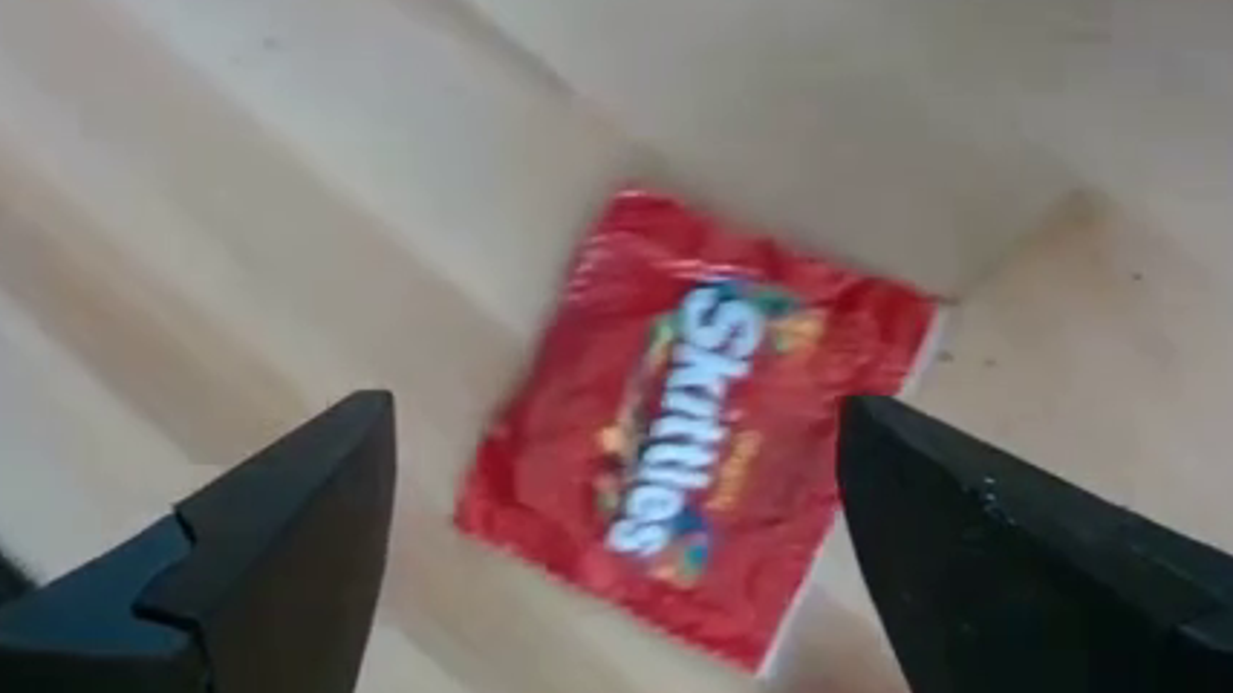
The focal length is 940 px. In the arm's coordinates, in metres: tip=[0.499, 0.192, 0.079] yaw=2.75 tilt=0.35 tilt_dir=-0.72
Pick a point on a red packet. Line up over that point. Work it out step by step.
Red packet: pixel (700, 423)
Spot straight below the gripper: (736, 298)
Gap right in the picture: about -0.006 m
Gap up in the picture: about -0.025 m
Picture right, in the arm's axes = (cos(yaw), sin(yaw)) = (cos(2.75), sin(2.75)) = (-0.924, 0.382)
Picture up, in the arm's axes = (-sin(yaw), cos(yaw)) = (-0.382, -0.924)
Move = gap right * picture right + gap up * picture up = -0.006 * (-0.924, 0.382) + (-0.025) * (-0.382, -0.924) = (0.015, 0.021) m
New position = tip + move = (0.499, 0.192) + (0.015, 0.021) = (0.514, 0.213) m
Distance to move = sqrt(0.015^2 + 0.021^2) = 0.026 m
Lined up already (within 0.02 m)? 0.026 >= 0.02, so no
